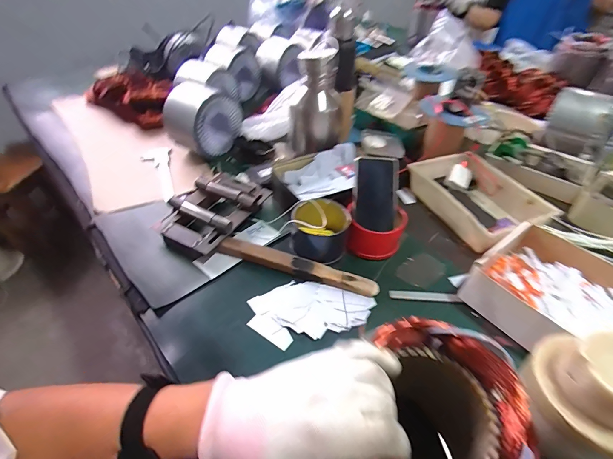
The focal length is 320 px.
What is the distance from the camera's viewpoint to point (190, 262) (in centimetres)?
56.2

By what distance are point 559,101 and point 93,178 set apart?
4.319 feet

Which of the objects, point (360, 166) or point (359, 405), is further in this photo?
point (360, 166)

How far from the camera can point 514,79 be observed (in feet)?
3.600

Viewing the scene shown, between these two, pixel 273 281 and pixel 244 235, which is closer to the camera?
pixel 273 281

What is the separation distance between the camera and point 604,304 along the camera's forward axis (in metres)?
0.475

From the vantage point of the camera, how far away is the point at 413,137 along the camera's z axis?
0.848m

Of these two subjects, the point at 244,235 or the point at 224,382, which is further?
the point at 244,235

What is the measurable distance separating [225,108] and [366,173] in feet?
1.240

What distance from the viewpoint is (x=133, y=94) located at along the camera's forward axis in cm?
90.2

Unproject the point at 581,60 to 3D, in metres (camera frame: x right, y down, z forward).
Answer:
(0.953, -0.587, 1.126)

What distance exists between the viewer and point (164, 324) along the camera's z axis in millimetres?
474

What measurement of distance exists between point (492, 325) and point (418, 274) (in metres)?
0.132

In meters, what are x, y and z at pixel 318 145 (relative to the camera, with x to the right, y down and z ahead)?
(0.028, -0.198, 0.769)

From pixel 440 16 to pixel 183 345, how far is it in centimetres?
131.9

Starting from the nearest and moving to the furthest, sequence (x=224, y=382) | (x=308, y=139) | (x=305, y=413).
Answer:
1. (x=305, y=413)
2. (x=224, y=382)
3. (x=308, y=139)

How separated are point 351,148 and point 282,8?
3.038 feet

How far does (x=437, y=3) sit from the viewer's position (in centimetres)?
152.3

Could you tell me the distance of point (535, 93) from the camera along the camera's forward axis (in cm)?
104.7

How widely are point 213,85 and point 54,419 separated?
2.490 ft

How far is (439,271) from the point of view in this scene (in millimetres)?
566

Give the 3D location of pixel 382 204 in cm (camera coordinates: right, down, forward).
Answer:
(14.0, -4.6, 59.6)

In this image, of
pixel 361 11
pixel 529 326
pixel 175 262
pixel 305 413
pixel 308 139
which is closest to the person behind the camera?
pixel 305 413
